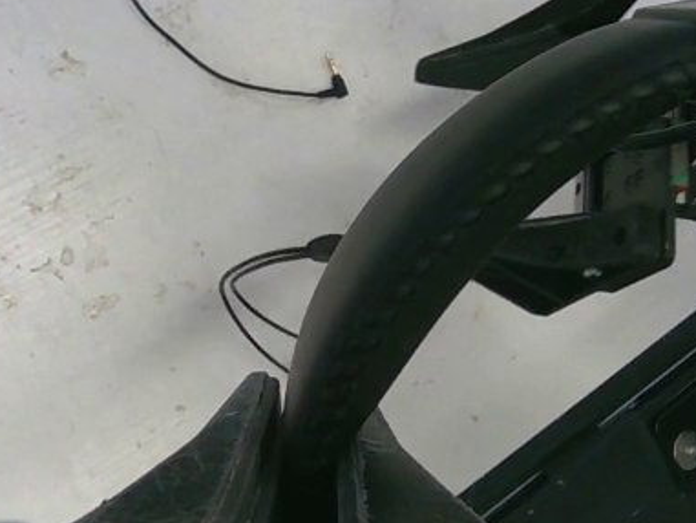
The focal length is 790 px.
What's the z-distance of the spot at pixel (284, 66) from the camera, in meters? 0.489 m
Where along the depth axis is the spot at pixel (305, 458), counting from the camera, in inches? 4.0 in
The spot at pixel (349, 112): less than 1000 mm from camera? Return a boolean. true
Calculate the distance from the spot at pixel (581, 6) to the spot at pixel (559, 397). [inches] 11.8 in
